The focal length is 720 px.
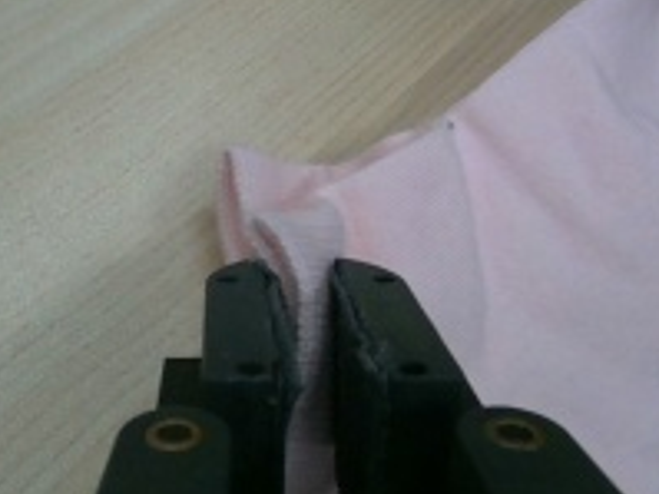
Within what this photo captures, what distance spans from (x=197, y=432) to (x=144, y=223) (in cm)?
6.2

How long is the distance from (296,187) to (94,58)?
47mm

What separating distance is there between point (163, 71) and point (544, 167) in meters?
0.07

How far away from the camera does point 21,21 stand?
0.424 feet

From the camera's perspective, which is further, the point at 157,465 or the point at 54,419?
the point at 54,419

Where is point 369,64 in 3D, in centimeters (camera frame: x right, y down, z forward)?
(0.8, -3.9, 15.8)

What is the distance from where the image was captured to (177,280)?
0.404 ft

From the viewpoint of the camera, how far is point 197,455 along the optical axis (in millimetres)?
66

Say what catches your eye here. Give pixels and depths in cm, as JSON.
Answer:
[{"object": "sock", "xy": [597, 253], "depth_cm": 13.9}]

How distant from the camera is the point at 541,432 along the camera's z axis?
7.2 centimetres

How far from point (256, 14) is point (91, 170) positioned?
52 millimetres

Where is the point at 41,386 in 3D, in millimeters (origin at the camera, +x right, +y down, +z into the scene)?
(-45, 22, 107)

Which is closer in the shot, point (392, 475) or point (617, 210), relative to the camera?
point (392, 475)

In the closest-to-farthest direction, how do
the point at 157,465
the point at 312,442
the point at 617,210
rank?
the point at 157,465 < the point at 312,442 < the point at 617,210

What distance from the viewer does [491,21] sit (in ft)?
0.58

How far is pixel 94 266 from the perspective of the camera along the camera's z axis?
11.8cm

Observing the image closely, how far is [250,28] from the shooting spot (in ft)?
0.49

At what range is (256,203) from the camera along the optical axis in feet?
0.38
